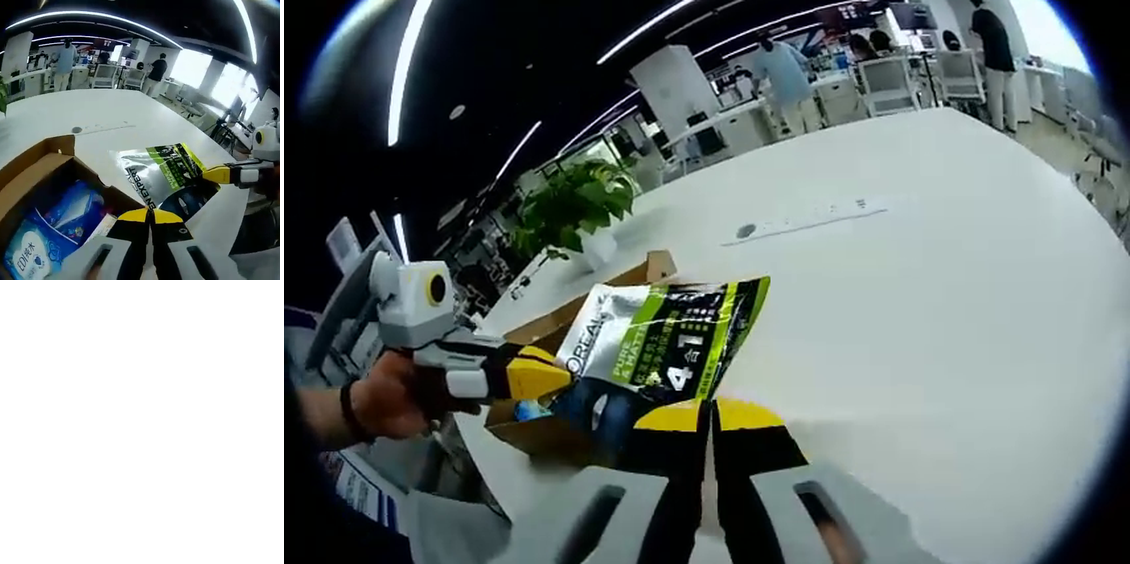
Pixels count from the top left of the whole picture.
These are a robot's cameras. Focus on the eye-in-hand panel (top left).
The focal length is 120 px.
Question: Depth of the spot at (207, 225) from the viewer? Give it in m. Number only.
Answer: 0.219

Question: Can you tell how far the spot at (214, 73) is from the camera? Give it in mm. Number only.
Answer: 3314

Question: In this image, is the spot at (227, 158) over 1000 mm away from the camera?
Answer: no

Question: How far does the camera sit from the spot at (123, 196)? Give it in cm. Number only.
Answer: 16.6

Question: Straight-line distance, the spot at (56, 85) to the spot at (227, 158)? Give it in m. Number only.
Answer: 2.870

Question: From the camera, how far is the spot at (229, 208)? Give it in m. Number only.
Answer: 0.271

